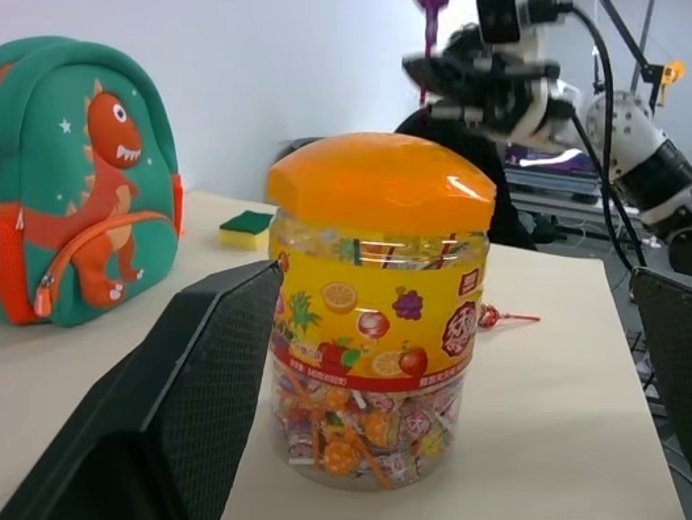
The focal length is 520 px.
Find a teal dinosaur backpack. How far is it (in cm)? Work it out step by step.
Pixel: (88, 169)
Opposite edges: (91, 44), (91, 317)
Size in the image = 317 − 44 = 273 px
Physical size ≈ 24.6 cm
Distance from the camera = focal length × physical size ÷ size in the image = 520 × 24.6 ÷ 273 = 46.9 cm
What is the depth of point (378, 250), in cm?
26.5
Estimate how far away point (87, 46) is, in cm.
45.6
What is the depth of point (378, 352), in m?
0.279
